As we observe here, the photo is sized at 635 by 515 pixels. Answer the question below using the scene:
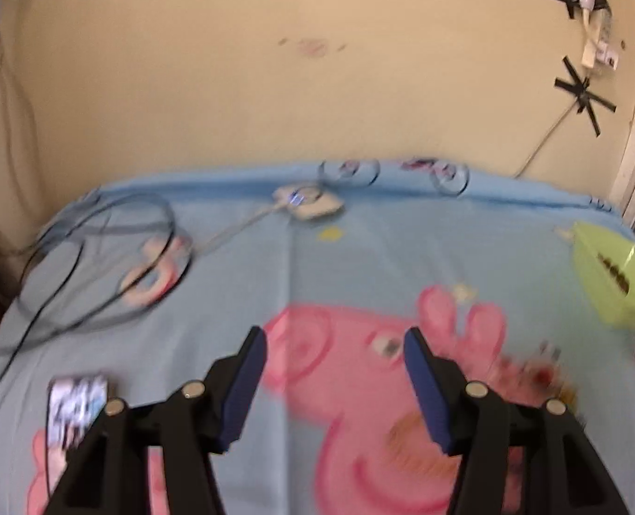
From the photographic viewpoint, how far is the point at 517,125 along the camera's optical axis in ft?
1.172

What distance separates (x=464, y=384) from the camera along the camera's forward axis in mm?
74

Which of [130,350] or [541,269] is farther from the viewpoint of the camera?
[541,269]

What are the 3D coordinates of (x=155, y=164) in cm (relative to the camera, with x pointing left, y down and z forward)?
(25.2, -14.6, 37.9)

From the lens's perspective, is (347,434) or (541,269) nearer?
(347,434)

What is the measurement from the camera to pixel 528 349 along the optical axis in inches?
7.49

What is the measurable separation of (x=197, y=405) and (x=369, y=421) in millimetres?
131

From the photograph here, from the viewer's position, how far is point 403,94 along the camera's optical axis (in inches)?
13.47

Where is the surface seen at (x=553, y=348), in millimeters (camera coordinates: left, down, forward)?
(-214, 82, 187)

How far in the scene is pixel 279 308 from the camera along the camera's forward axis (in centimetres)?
23.7

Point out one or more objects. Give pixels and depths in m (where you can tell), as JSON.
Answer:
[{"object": "tray", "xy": [629, 298]}, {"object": "blue cartoon-print cloth", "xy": [368, 260], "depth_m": 0.285}, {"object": "beads", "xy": [615, 270]}, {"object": "phone", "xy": [76, 403]}, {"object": "white charger", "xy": [309, 202], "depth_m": 0.355}]

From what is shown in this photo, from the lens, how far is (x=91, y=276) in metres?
0.261

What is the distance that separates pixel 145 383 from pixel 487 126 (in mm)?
536

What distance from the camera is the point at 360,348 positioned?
0.205 m

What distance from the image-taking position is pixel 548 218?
14.86 inches

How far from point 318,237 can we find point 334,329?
4.89 inches

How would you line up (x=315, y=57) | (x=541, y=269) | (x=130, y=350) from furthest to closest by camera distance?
(x=315, y=57)
(x=541, y=269)
(x=130, y=350)

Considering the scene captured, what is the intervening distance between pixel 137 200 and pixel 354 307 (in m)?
0.365
